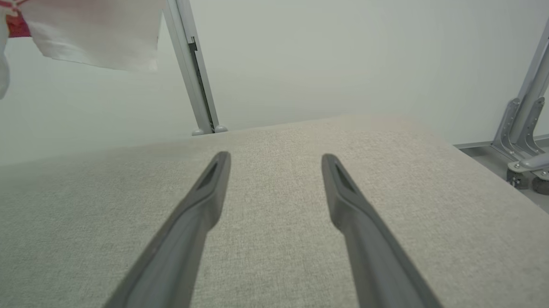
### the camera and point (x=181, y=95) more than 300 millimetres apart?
Yes

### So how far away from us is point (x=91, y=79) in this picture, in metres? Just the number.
0.601

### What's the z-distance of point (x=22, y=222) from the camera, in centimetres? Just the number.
25.6

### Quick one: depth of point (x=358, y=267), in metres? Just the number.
0.068

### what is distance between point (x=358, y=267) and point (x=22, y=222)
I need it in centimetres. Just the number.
36.8

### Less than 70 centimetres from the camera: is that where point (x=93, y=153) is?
Yes

